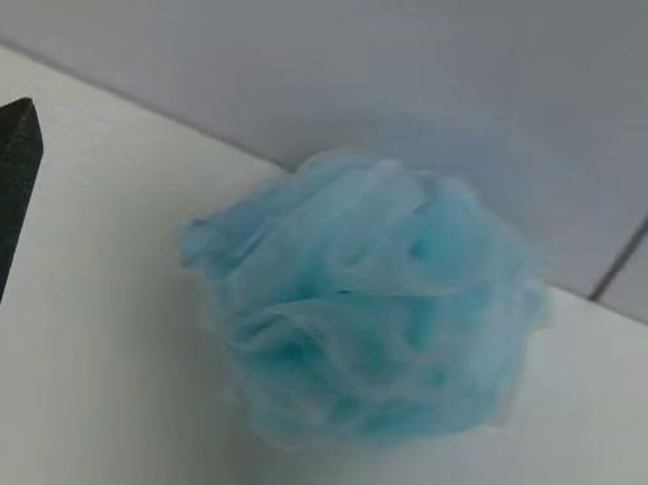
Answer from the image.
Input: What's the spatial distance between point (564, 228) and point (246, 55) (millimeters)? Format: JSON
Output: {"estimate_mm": 174}
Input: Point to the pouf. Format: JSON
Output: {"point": [365, 294]}
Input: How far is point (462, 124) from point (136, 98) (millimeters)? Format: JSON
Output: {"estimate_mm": 214}
